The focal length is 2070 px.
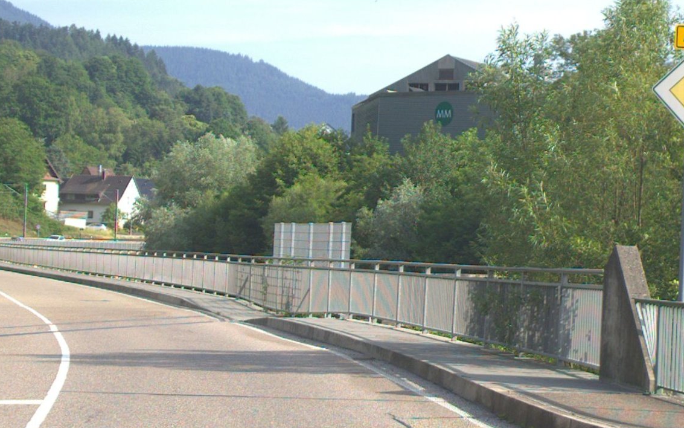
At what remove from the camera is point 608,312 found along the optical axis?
915 inches

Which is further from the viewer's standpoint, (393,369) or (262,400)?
(393,369)

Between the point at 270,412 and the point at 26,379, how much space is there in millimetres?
5847

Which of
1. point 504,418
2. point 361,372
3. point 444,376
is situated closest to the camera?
point 504,418

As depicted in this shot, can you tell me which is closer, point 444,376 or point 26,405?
point 26,405

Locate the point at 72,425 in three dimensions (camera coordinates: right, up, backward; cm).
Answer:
(-246, -192, -1887)

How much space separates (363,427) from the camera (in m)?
18.9

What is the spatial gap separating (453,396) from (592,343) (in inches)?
75.8

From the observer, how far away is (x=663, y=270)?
2499cm

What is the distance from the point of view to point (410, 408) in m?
21.2

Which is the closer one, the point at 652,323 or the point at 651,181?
the point at 652,323

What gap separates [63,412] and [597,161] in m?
8.89

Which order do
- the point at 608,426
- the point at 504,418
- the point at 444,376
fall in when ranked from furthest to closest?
the point at 444,376 → the point at 504,418 → the point at 608,426

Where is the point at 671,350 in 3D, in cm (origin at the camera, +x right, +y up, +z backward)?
(318, -131, -1997)

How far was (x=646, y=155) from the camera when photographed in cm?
2555

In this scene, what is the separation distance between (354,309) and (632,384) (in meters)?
21.5

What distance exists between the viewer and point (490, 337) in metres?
30.5

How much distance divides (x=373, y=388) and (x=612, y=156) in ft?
19.7

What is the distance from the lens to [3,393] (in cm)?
2330

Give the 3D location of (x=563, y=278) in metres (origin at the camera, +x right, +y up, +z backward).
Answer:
(2.77, -0.80, -25.81)

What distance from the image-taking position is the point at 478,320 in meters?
31.4

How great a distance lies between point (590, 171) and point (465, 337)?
6374mm

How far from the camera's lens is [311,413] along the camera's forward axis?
67.1 ft
